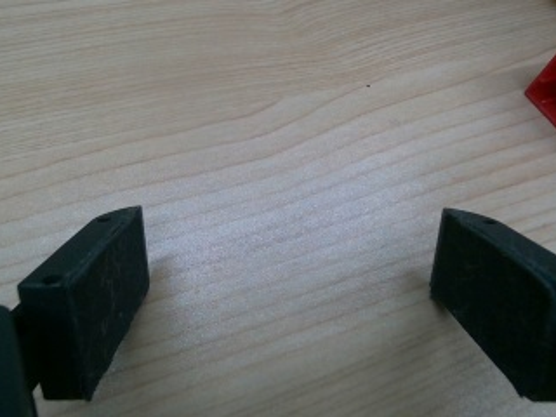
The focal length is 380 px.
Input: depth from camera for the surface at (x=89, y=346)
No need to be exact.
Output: The camera sees the surface at (x=89, y=346) at a depth of 6 centimetres.
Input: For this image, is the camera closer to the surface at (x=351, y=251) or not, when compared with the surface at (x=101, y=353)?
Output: no
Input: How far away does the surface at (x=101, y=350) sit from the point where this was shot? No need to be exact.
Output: Looking through the camera, the surface at (x=101, y=350) is about 7 centimetres away.
